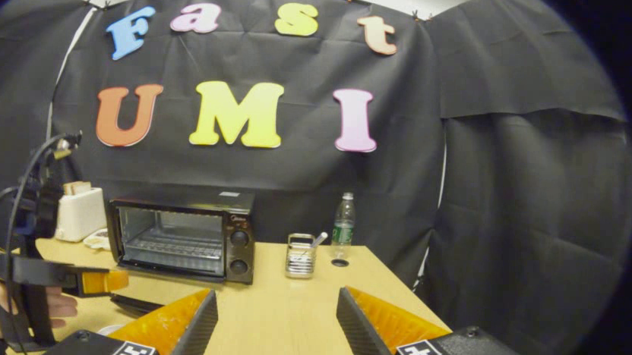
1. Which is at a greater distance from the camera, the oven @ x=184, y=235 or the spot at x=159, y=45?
I'd go with the spot at x=159, y=45.
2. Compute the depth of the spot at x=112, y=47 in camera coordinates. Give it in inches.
It's about 26.1 inches away.
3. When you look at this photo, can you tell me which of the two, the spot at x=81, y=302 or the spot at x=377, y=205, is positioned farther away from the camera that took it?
I think the spot at x=377, y=205.
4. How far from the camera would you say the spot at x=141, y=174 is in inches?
I'd estimate 31.2 inches.
